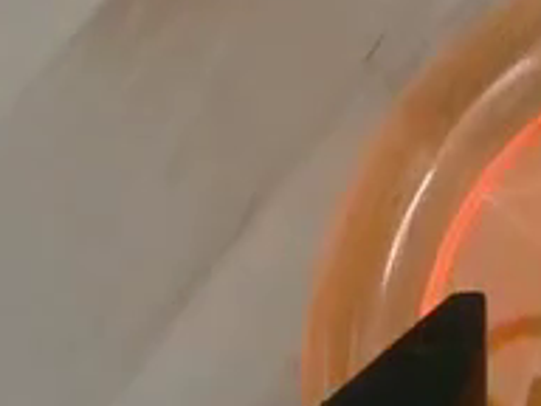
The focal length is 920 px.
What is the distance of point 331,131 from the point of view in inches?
6.45

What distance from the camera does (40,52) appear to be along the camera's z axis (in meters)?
0.174

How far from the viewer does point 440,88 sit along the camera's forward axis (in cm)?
16.3

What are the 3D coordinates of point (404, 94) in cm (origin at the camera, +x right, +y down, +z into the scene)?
(2.4, -2.0, 16.4)

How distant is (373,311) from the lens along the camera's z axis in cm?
15.4

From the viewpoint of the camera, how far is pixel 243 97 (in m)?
0.167

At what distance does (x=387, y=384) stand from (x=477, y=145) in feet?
0.293

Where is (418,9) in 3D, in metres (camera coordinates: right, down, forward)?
(0.027, -0.036, 0.168)

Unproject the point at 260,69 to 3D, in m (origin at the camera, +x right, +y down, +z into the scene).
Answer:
(-0.001, -0.024, 0.168)

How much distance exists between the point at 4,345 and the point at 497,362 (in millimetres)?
80

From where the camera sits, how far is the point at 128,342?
0.520 feet

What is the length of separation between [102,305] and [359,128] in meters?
0.052

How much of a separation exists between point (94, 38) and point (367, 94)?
0.162ft

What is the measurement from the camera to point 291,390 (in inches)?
6.02

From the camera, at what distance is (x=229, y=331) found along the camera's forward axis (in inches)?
6.17

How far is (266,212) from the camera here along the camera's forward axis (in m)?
0.161
